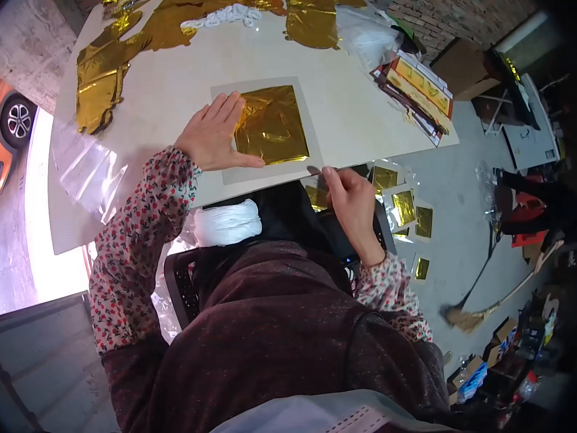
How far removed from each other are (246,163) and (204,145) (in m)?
0.072

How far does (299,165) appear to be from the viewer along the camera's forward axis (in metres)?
0.351

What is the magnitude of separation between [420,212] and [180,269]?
101.5 centimetres

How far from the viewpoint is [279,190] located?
20.80 inches

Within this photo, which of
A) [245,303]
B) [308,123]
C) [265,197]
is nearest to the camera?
[245,303]

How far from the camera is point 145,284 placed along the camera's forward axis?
25.0 centimetres

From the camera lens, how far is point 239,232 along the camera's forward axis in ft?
1.623

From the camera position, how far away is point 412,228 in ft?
3.016

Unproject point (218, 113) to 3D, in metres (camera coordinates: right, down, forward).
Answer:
(-0.110, -0.166, 0.316)

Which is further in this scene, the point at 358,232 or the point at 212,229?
the point at 212,229

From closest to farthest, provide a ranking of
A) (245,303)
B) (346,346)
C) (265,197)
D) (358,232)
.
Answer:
(346,346) → (245,303) → (358,232) → (265,197)

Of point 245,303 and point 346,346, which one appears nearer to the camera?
point 346,346

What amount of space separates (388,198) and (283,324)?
0.812 metres

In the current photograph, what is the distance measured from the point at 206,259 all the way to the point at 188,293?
9.7 cm

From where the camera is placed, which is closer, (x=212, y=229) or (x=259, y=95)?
(x=259, y=95)

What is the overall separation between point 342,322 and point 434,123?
1.516 ft

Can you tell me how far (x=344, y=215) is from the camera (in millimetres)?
324

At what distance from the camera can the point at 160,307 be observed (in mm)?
1009

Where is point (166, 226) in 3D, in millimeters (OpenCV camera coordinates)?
(-165, 13, 268)

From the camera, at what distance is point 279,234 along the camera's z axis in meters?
0.519

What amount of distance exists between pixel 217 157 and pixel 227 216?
217mm

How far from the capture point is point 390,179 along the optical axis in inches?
35.82

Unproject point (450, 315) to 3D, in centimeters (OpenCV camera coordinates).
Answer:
(130.5, 77.2, 127.7)
